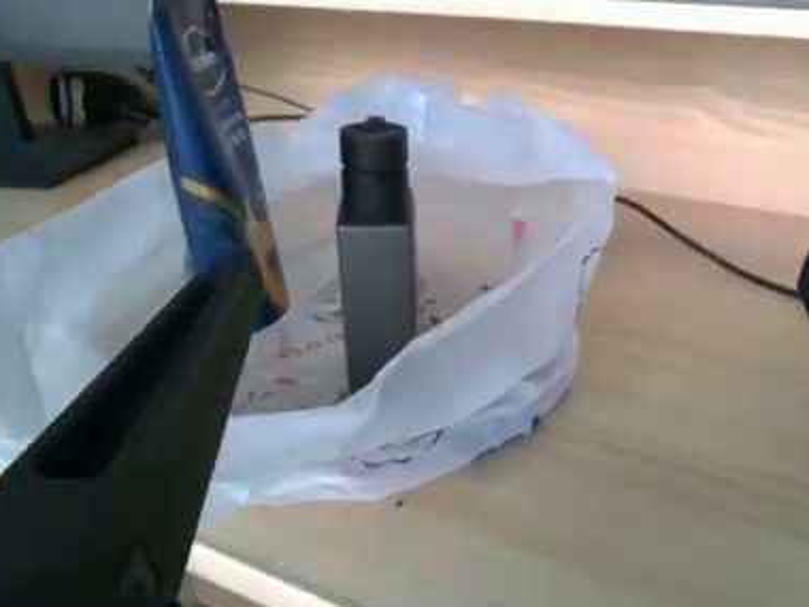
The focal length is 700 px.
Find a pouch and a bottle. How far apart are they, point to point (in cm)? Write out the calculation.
Pouch: at (216, 128), depth ≈ 26.5 cm
Bottle: at (375, 256), depth ≈ 24.2 cm
Offset across the image ≈ 8.3 cm
Depth offset = 26.5 - 24.2 = 2.3 cm
Straight-line distance = √(offset across the image² + depth offset²) = √(8.3² + 2.3²) = 8.6 cm
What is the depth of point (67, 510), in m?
0.068
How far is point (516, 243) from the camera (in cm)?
38.1
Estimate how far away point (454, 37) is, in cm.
61.6
